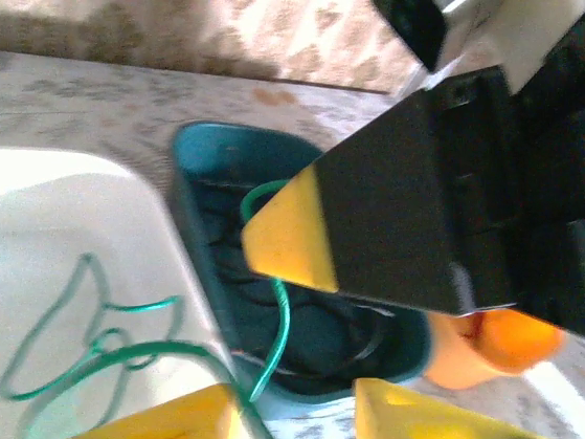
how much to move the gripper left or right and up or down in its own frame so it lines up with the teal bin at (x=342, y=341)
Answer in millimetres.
right: 42 millimetres, down: 141 millimetres
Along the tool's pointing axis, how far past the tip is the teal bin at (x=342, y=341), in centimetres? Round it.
20 centimetres
